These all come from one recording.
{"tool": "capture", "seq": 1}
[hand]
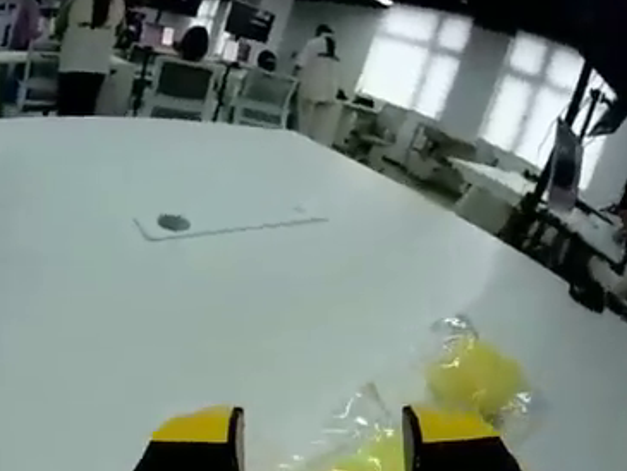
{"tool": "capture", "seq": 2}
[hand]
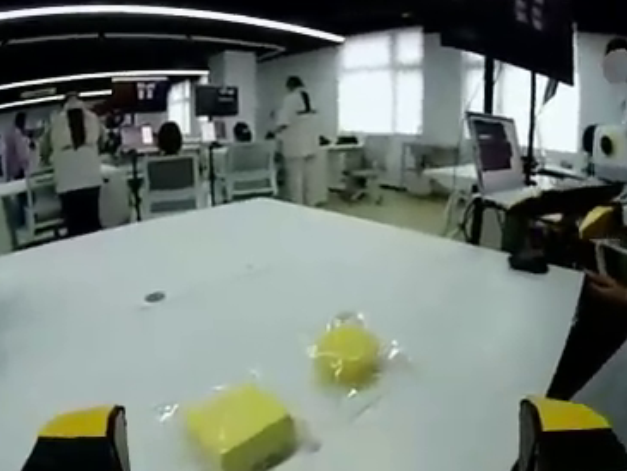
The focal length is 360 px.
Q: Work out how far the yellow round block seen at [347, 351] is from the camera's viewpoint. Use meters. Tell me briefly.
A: 0.40 meters.
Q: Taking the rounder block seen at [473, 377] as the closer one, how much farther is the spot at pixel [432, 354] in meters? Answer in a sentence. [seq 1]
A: Depth difference is 0.08 meters.
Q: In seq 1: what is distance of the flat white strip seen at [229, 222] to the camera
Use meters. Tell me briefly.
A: Roughly 0.47 meters from the viewpoint.
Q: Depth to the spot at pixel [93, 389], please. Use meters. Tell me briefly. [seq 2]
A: Approximately 0.36 meters.
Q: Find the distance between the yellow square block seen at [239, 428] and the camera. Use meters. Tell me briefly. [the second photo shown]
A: About 0.28 meters.
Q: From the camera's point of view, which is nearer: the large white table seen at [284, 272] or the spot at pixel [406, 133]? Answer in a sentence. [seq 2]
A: That would be the large white table seen at [284, 272].
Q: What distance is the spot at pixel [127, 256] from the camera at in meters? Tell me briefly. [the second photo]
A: 0.80 meters or so.
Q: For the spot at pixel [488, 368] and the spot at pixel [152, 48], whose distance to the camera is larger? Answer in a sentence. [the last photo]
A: The spot at pixel [152, 48] lies farther out.
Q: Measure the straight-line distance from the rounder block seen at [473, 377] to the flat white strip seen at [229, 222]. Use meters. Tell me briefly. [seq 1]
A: Straight line: 0.34 meters.
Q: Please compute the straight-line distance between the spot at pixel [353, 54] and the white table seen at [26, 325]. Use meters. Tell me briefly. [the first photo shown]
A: roughly 6.26 meters
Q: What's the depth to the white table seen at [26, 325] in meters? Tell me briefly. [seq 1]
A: 0.21 meters, roughly.
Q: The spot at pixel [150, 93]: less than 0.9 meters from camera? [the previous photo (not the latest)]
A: no
